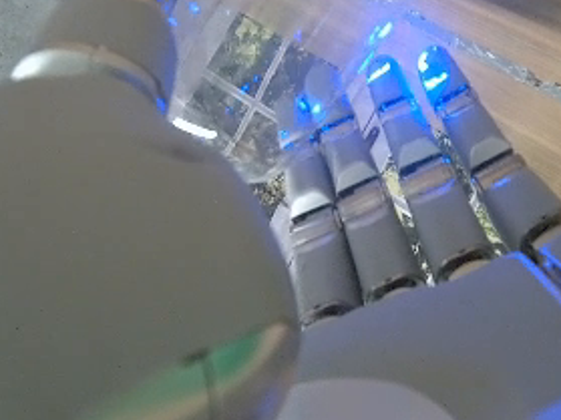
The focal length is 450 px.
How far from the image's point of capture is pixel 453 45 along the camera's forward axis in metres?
0.237

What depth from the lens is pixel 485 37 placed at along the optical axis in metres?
0.202

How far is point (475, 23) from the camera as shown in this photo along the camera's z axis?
198 millimetres

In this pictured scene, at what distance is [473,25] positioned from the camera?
0.659ft
